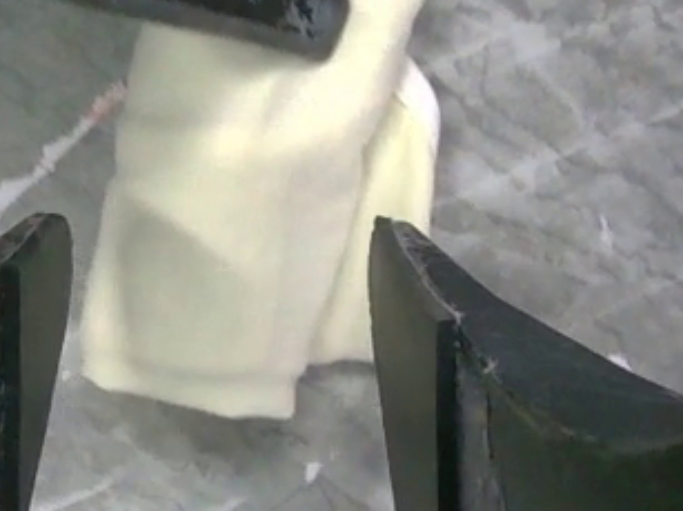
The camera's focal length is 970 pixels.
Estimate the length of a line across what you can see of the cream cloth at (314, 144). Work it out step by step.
Real size ~ 6.4 cm
Edge pixels: (126, 107), (432, 168)
Size in the image = sqrt((432 - 126)**2 + (168 - 107)**2) = 312 px
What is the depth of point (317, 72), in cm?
18.3
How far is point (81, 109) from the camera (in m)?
0.20
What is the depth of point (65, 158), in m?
0.20
